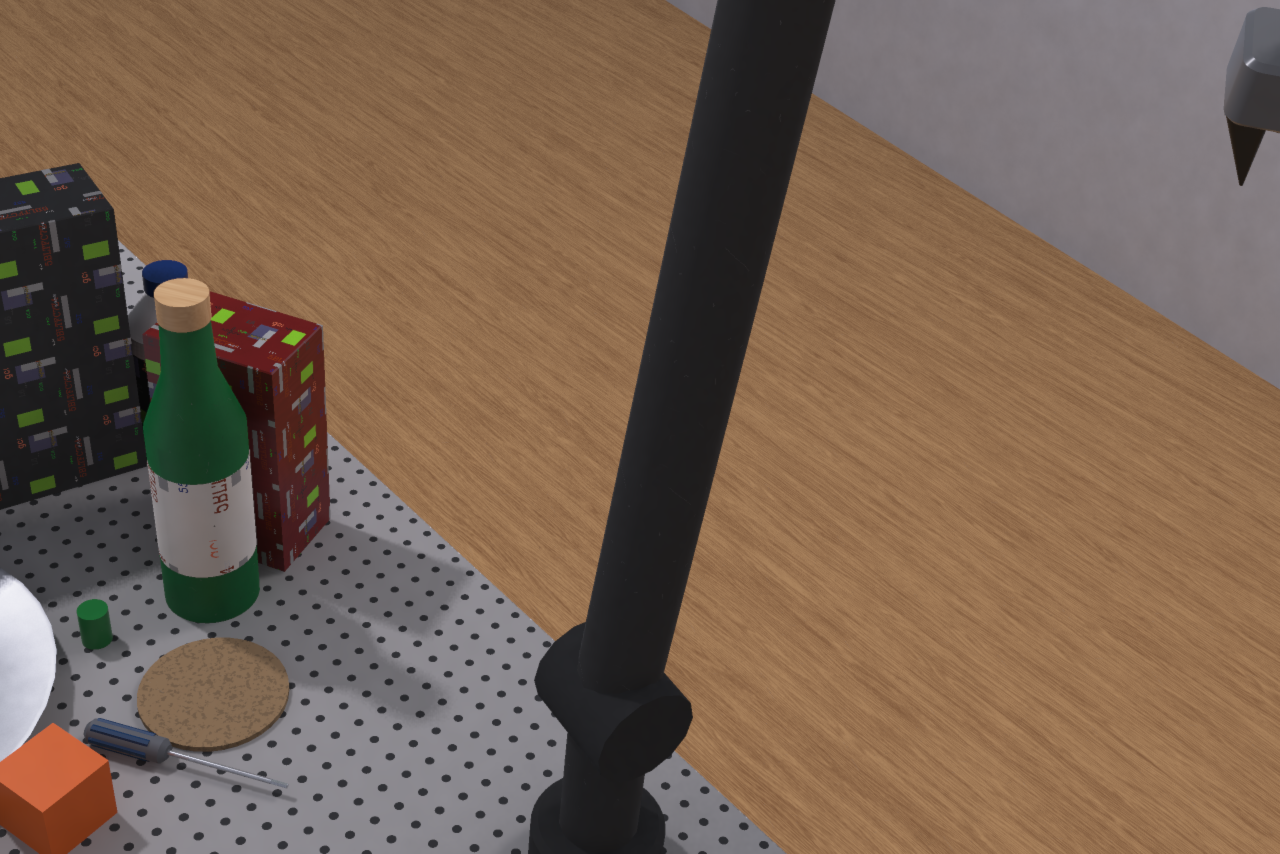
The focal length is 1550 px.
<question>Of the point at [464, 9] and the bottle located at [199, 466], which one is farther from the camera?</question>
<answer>the point at [464, 9]</answer>
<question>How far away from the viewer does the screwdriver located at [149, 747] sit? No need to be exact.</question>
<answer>3 feet</answer>
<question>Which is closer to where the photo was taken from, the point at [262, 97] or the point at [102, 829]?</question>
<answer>the point at [102, 829]</answer>
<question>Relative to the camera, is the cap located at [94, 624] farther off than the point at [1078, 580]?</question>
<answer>no</answer>
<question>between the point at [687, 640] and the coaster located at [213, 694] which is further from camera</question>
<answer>the point at [687, 640]</answer>
